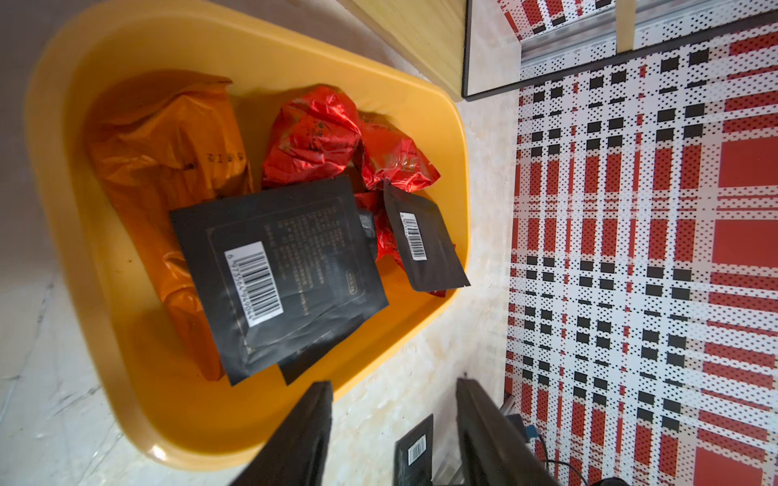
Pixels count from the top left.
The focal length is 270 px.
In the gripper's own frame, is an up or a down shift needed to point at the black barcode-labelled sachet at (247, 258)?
Up.

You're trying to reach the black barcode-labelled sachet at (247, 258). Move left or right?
Left.

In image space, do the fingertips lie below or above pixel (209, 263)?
Below.

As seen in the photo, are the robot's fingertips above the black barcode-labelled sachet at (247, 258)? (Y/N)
N.

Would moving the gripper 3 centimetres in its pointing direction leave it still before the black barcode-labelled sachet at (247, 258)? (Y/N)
Y.

